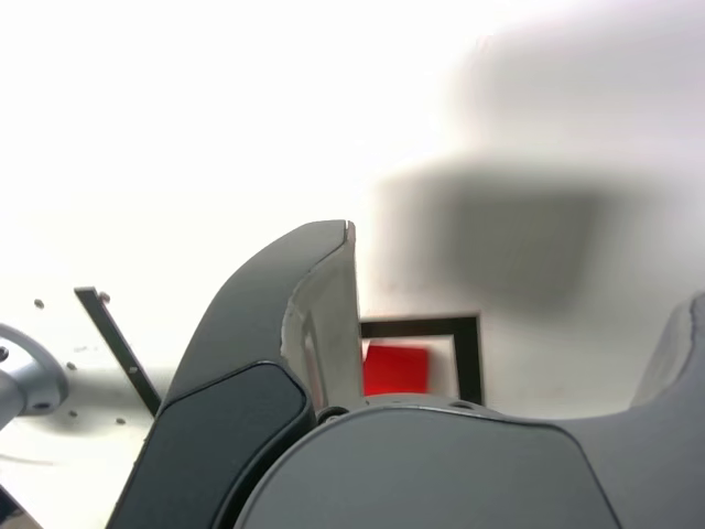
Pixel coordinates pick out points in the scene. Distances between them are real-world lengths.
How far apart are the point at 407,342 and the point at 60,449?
0.40 metres

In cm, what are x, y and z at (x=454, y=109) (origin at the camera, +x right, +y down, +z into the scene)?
(5.1, -7.5, 20.6)

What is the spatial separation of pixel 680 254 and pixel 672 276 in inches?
0.54

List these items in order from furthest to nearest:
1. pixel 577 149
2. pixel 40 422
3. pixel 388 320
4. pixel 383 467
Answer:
pixel 40 422 → pixel 388 320 → pixel 577 149 → pixel 383 467

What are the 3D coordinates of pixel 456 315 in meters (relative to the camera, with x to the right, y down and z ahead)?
(0.067, 0.031, 0.268)

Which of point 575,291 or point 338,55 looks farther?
point 575,291

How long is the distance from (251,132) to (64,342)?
0.26 meters

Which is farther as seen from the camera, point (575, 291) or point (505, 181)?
point (575, 291)

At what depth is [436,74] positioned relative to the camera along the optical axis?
7.87 inches

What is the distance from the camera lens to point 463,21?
18.7 centimetres

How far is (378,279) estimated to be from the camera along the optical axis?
0.869 ft

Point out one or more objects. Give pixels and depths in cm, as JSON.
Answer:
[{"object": "red cube", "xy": [396, 370], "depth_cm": 27.0}]

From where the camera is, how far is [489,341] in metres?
0.27

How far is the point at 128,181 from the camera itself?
10.30 inches

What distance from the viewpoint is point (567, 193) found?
0.22 m

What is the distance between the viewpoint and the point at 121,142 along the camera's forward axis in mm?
249

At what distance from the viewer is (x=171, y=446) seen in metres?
0.06

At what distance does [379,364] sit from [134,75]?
8.55 inches
